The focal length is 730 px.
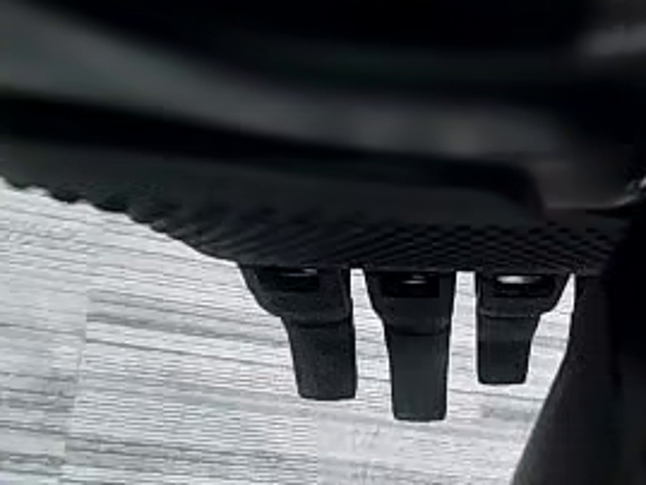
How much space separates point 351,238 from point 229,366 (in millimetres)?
494

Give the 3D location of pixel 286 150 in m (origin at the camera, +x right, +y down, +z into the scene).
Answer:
(-0.003, -0.008, 0.068)

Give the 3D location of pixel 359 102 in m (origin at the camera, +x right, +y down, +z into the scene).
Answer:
(0.003, -0.011, 0.063)

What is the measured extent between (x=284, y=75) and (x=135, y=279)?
0.531 metres

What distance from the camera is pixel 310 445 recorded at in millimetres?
552

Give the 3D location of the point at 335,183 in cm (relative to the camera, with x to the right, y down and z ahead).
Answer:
(0.1, -0.5, 7.0)

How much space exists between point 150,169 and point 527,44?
0.120ft

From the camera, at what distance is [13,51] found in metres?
0.066

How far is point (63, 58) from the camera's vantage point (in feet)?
0.217

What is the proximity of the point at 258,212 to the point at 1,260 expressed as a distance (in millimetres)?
544

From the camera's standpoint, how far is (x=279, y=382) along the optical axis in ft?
1.838

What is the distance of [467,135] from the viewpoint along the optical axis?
63 millimetres

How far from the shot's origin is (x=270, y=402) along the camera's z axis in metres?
0.558

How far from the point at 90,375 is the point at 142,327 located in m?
0.049

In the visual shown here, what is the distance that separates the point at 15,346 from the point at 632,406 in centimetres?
55.8

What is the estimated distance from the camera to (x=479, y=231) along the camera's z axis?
77mm

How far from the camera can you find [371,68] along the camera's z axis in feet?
0.199

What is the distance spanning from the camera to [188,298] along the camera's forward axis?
57.3 cm
